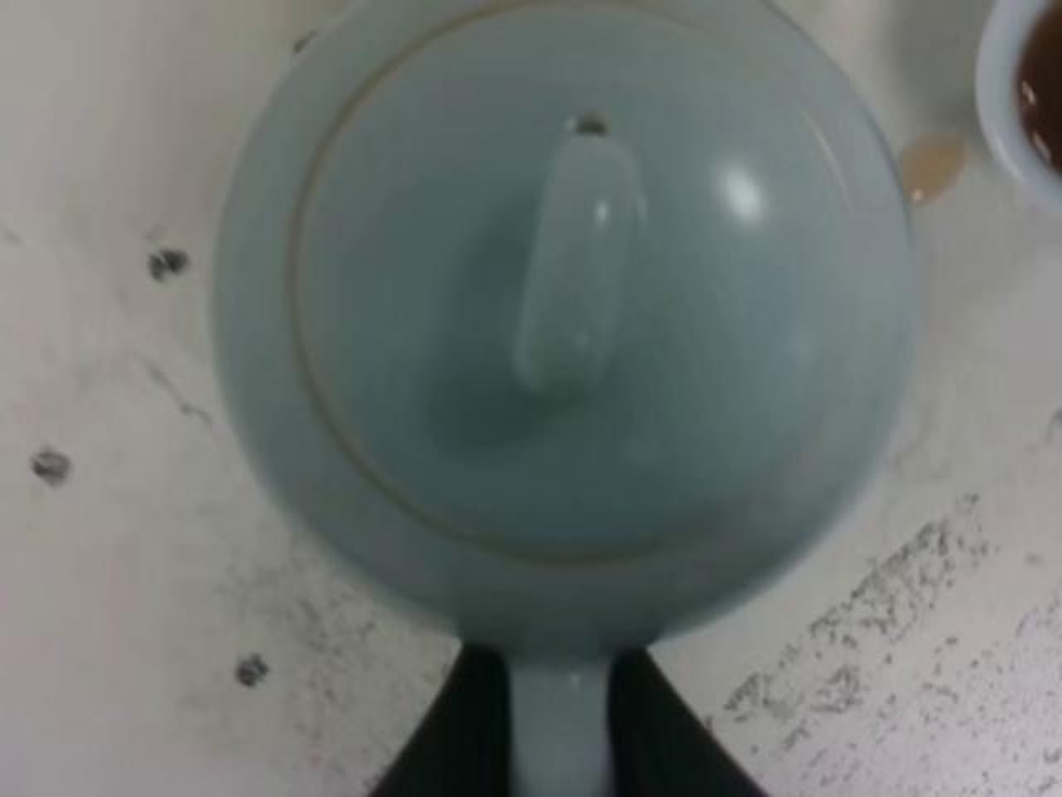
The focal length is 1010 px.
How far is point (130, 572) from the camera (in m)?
0.272
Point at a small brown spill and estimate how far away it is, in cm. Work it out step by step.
Location: (931, 163)
Endpoints: (929, 136), (937, 195)
Size in pixels = √((937 - 929)² + (195 - 136)²) = 60 px
True size ≈ 1.3 cm
Distance = focal length · true size / size in pixels = 1010 · 1.3 / 60 = 21.9 cm
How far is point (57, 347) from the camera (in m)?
0.275
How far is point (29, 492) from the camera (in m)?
0.279
